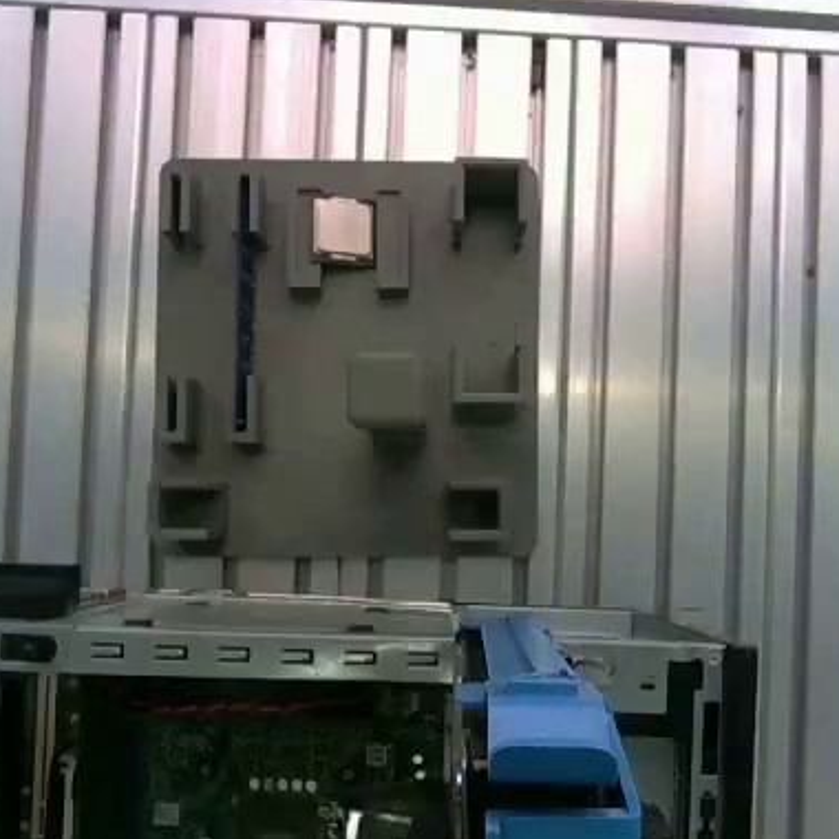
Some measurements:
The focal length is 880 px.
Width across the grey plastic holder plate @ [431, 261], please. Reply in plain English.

206 millimeters, roughly.

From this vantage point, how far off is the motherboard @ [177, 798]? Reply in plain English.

Around 457 millimeters.

